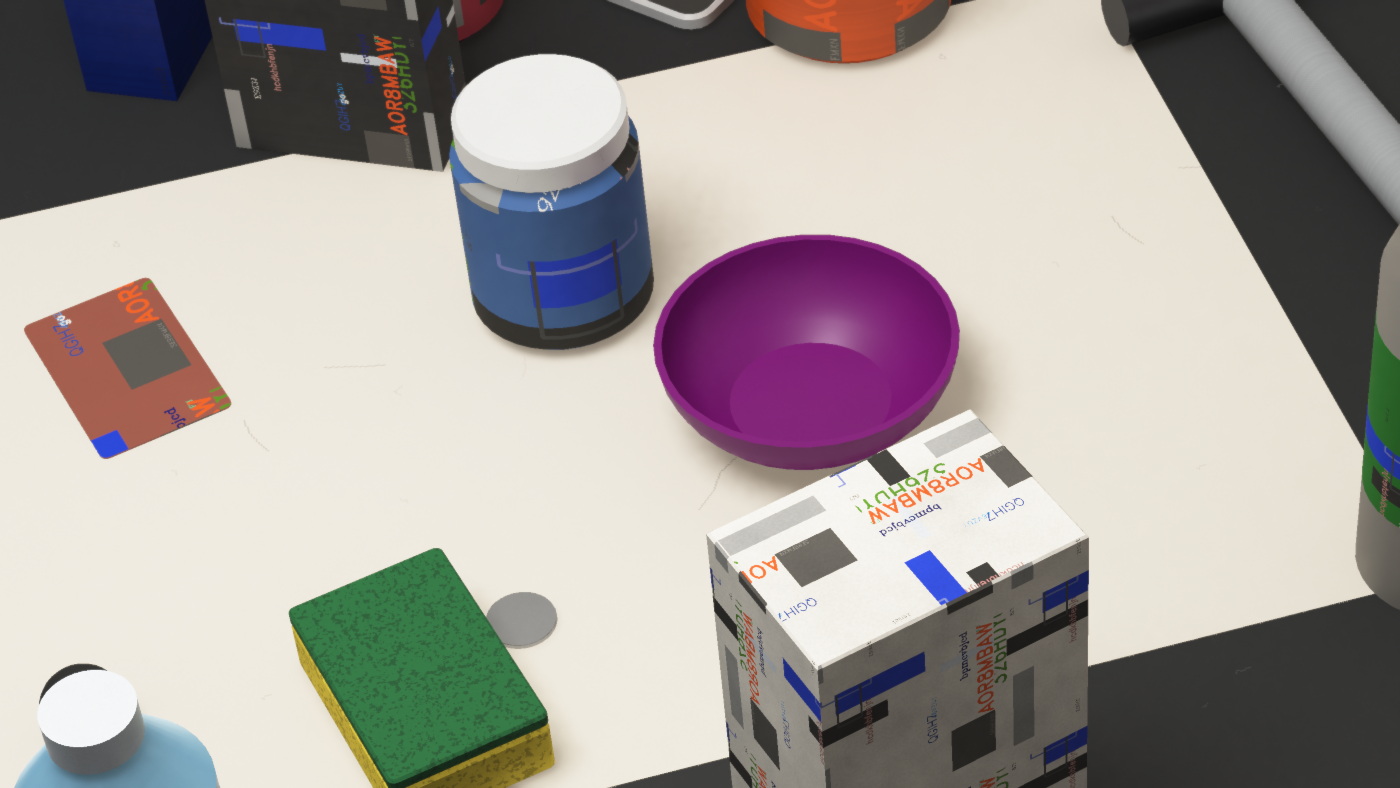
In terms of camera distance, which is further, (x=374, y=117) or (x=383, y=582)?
(x=374, y=117)

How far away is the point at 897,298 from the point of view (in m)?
1.31

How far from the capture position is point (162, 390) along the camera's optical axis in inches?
52.47

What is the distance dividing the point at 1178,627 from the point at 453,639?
252 mm

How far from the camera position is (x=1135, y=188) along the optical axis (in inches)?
54.16

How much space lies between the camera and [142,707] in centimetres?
122.1

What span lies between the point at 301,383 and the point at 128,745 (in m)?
0.31

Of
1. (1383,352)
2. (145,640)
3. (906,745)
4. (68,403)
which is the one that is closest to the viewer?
(906,745)

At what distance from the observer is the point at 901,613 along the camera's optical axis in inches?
39.72

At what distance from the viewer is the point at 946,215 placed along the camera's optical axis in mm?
1372

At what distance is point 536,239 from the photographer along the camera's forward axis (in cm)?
128.6

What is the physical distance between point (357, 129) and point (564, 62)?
136 mm

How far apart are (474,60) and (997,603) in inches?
20.38

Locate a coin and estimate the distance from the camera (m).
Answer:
[522,619], 1.235 m

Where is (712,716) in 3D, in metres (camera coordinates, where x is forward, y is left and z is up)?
(1.199, -0.004, -0.111)

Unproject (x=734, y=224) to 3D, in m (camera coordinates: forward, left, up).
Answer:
(1.378, -0.014, 0.067)

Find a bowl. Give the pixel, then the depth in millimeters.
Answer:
(807, 350), 1318 millimeters

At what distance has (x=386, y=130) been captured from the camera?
1.40 meters

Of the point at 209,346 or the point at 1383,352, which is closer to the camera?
the point at 1383,352
